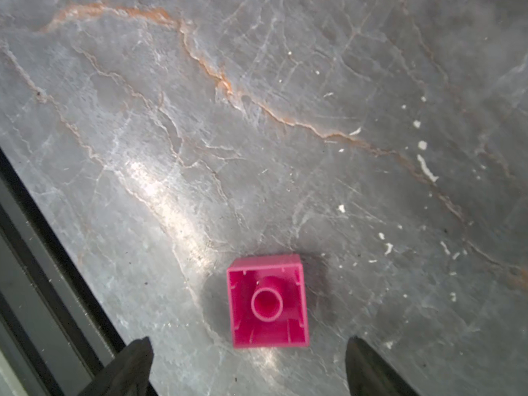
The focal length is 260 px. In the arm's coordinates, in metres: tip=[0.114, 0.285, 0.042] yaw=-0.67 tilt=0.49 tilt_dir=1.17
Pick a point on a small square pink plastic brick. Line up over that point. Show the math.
Small square pink plastic brick: at (269, 299)
Where the gripper would land: (255, 334)
Error right in the picture ≈ 0.006 m
Error up in the picture ≈ 0.014 m
Picture right, in the arm's axes = (cos(yaw), sin(yaw)) = (cos(-0.67), sin(-0.67)) = (0.784, -0.621)
Picture up, in the arm's axes = (-sin(yaw), cos(yaw)) = (0.621, 0.784)
Move = error right * picture right + error up * picture up = 0.006 * (0.784, -0.621) + 0.014 * (0.621, 0.784) = (0.013, 0.007) m
Target = tip + move = (0.114, 0.285) + (0.013, 0.007) = (0.127, 0.292) m
Length of the move = sqrt(0.013^2 + 0.007^2) = 0.015 m
Lined up already (within 0.02 m)? 0.015 < 0.02, so yes
